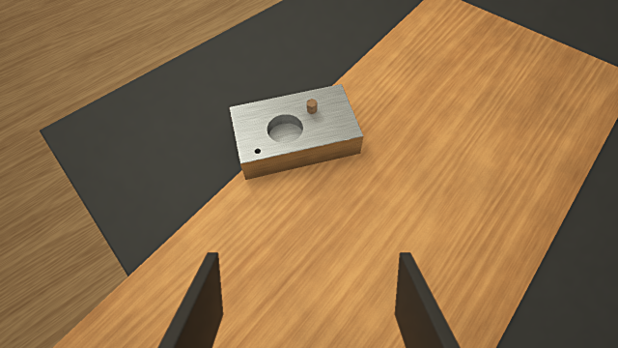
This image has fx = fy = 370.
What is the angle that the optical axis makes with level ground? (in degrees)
about 59°

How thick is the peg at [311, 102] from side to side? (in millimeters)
about 11 millimetres

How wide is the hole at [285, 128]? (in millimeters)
about 37 millimetres

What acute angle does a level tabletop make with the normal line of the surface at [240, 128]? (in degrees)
about 90°

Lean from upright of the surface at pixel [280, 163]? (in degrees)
about 0°

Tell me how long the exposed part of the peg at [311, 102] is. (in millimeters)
about 11 millimetres

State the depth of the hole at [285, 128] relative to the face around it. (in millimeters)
about 14 millimetres

